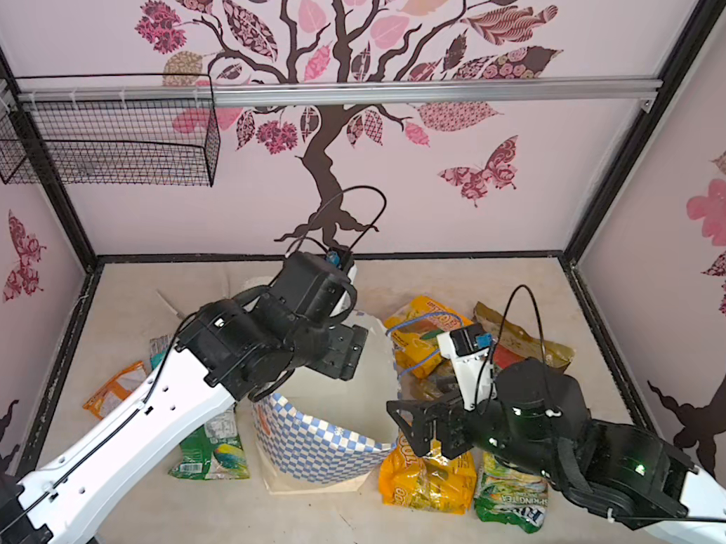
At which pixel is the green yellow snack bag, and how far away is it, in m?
(500, 493), 0.853 m
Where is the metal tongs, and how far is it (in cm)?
(169, 305), 112.3 cm
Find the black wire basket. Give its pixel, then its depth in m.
(83, 143), 1.242 m
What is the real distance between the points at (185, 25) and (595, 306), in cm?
106.1
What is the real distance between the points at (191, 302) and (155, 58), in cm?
49.5
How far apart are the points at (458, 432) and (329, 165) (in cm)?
69.9
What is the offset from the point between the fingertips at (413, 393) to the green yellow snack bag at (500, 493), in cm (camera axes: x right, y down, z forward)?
18.3, 20.0, 18.3
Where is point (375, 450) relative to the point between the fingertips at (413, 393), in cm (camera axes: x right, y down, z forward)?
-4.7, 8.1, 1.9
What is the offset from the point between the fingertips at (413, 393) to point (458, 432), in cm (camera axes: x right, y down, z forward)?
3.3, 2.7, -9.3
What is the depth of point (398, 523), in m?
0.84
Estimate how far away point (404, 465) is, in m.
0.86
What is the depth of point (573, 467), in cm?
47.3
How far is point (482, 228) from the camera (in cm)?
121.2
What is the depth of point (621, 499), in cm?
44.4
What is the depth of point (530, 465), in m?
0.51
